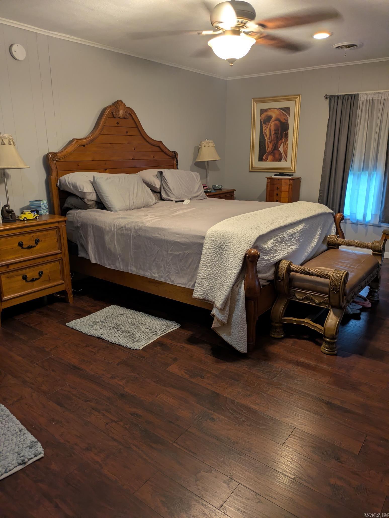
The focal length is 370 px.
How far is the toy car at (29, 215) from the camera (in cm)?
339.2
